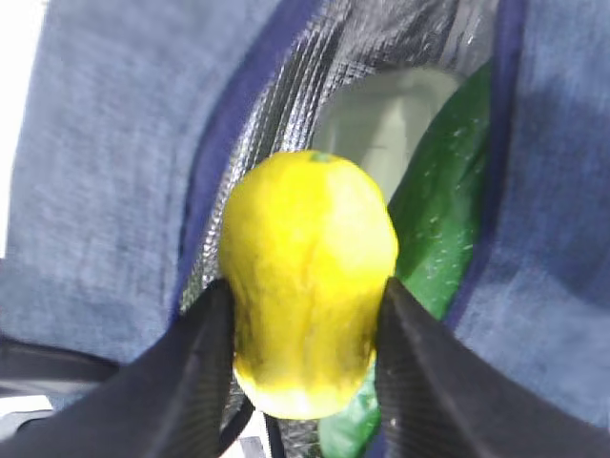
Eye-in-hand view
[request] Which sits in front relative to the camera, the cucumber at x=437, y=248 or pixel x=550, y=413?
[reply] pixel x=550, y=413
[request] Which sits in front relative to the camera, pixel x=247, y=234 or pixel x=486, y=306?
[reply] pixel x=247, y=234
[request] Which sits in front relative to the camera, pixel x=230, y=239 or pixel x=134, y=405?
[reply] pixel x=134, y=405
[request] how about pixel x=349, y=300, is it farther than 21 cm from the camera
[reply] no
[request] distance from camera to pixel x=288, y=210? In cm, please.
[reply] 10.5
